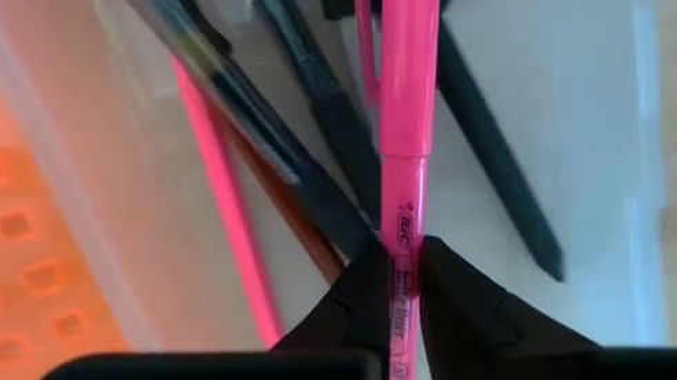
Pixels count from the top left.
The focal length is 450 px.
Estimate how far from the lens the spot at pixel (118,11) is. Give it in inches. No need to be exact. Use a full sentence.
The distance between the lens and the spot at pixel (118,11) is 4 inches.
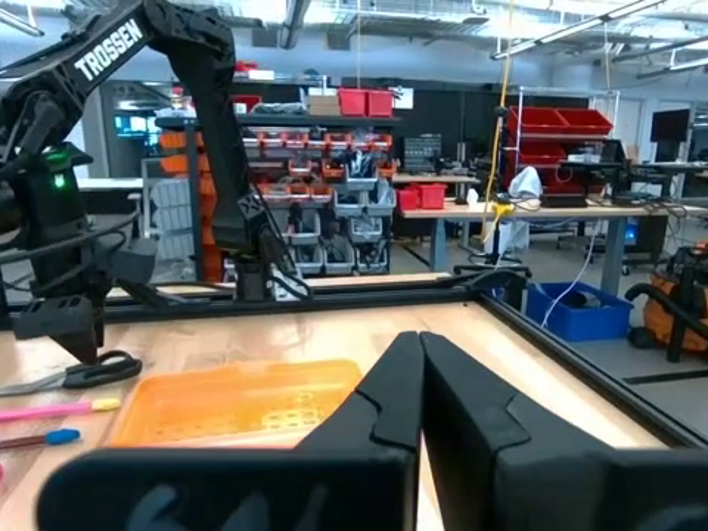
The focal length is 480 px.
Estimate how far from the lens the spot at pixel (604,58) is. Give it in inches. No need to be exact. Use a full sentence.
The distance between the lens and the spot at pixel (604,58) is 192 inches.
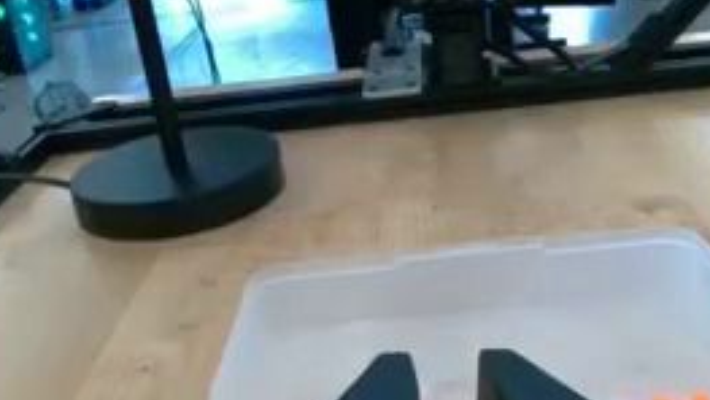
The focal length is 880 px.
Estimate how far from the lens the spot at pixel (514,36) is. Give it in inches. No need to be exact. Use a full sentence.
The distance between the lens and the spot at pixel (514,36) is 31 inches.
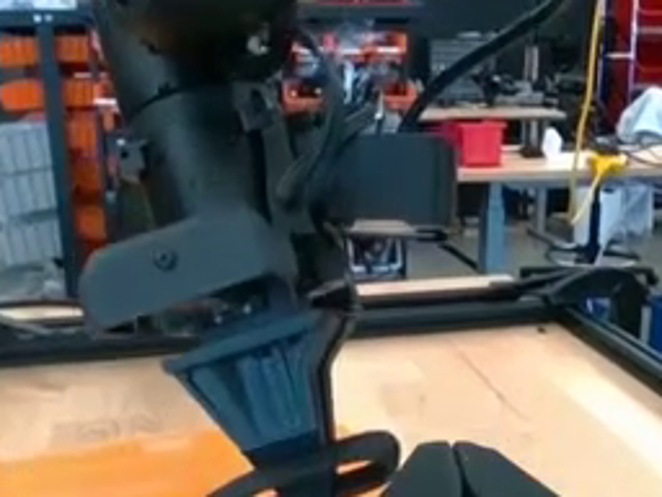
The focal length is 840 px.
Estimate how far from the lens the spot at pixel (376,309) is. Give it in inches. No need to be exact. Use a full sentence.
The distance between the lens and the spot at pixel (376,309) is 31 inches.
